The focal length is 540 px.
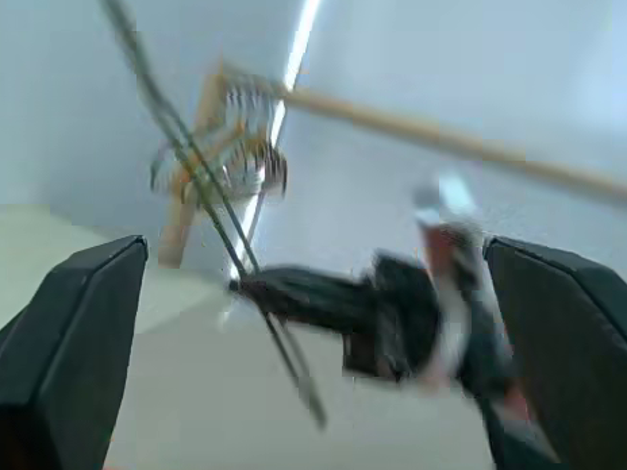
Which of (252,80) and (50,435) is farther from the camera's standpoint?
(252,80)

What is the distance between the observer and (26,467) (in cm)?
6.5

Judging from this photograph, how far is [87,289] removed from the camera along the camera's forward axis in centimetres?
7.3

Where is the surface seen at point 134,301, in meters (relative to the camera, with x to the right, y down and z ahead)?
(-0.033, 0.013, 0.096)

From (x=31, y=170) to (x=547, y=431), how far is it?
888 millimetres

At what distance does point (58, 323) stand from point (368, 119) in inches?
29.83

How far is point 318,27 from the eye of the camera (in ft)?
4.383

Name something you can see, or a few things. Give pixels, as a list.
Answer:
- hanger [193,161]

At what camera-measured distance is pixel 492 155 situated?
0.837 metres

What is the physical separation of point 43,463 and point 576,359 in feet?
0.245

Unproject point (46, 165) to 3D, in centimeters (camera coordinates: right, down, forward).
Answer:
(-44.3, -11.6, 84.2)

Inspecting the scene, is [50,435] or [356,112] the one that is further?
[356,112]

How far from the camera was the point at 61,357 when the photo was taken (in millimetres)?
63

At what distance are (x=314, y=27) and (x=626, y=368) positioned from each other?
138.1 cm

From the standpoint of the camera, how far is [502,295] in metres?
0.108

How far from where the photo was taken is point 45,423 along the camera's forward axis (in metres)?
0.061

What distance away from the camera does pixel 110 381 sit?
81 mm
